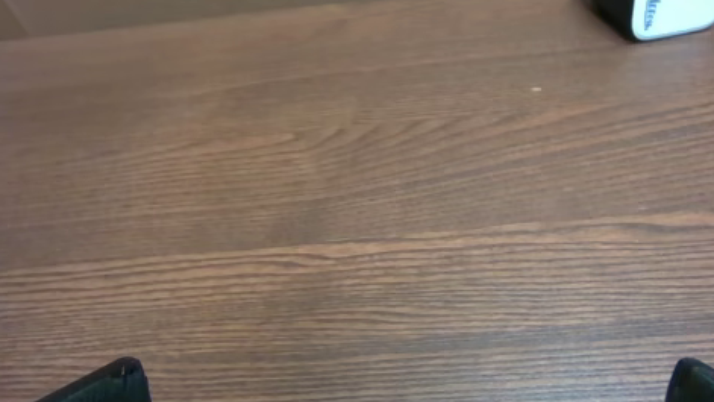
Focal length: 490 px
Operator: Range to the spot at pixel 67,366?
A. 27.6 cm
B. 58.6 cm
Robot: A
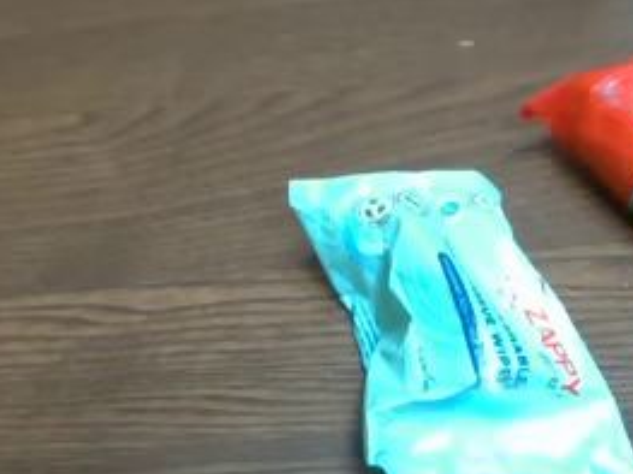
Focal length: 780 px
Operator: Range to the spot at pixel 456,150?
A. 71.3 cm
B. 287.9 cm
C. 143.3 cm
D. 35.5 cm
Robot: D
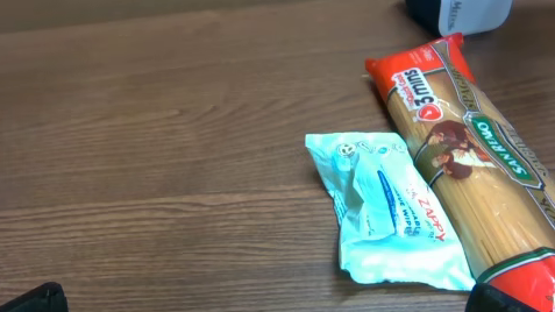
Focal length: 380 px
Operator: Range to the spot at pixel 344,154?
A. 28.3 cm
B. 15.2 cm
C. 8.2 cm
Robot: A
